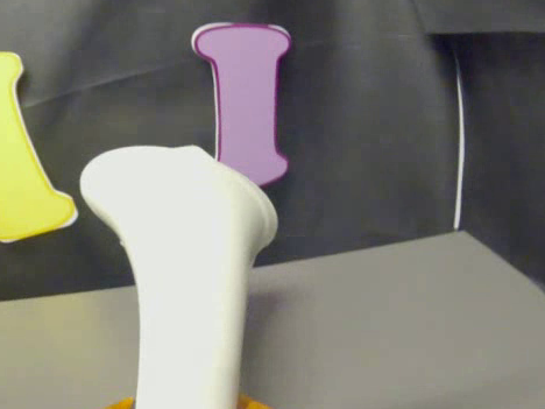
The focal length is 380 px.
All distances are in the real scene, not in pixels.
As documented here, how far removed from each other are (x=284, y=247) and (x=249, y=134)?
205 millimetres

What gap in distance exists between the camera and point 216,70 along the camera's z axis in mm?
469

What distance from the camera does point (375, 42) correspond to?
1.591ft

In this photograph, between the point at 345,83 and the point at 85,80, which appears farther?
the point at 345,83

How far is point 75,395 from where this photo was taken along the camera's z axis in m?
0.18

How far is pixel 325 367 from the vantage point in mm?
206

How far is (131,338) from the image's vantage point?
245 millimetres

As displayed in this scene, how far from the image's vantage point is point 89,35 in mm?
411

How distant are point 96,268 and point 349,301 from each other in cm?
41.2

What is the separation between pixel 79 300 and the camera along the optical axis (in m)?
0.30

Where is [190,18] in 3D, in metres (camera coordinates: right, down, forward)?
(-0.091, -0.292, 0.438)

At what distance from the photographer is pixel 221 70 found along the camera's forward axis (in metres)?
0.47

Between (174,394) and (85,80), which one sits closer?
(174,394)

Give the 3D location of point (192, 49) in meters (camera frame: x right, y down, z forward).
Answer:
(-0.093, -0.240, 0.455)

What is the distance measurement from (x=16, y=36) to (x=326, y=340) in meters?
0.55

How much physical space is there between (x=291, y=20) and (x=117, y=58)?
0.24 metres

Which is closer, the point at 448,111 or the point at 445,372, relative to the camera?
the point at 445,372
